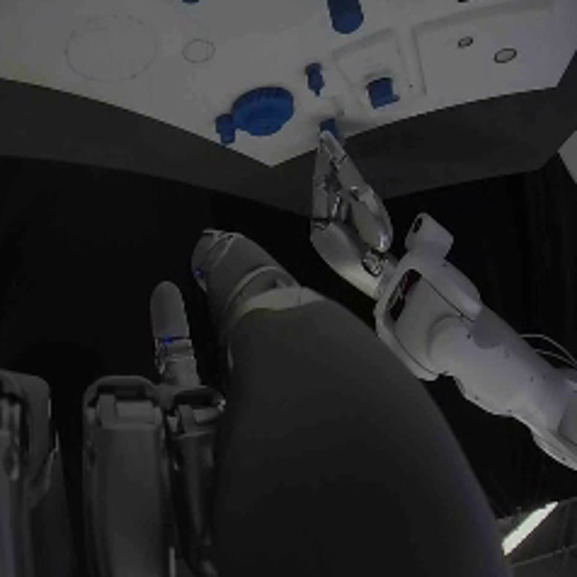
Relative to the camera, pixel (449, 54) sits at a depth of 24.7 cm.
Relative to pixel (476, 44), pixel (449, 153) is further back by 29.7 cm.
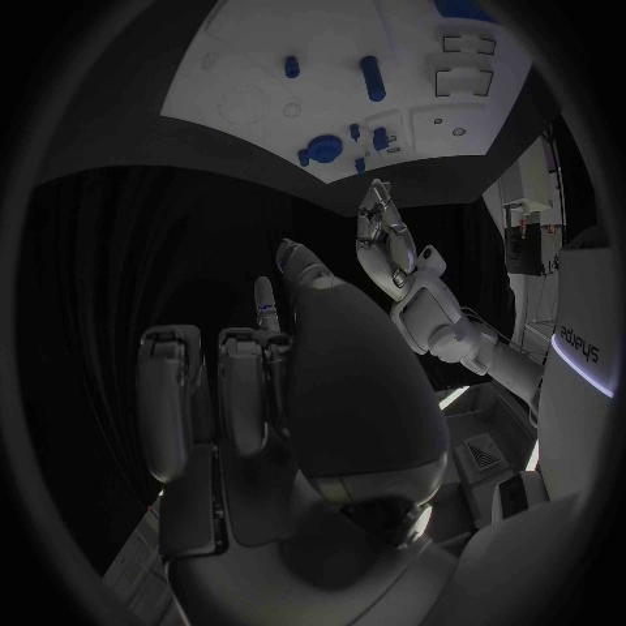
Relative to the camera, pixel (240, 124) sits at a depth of 17.5 cm.
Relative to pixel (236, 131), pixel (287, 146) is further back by 6.4 cm.
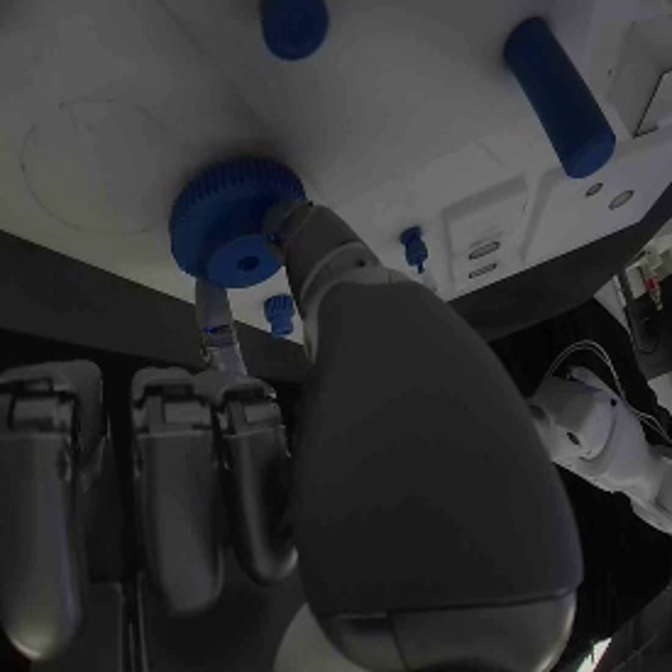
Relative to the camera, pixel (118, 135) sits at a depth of 8.4 cm.
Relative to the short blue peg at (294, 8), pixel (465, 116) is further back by 5.2 cm.
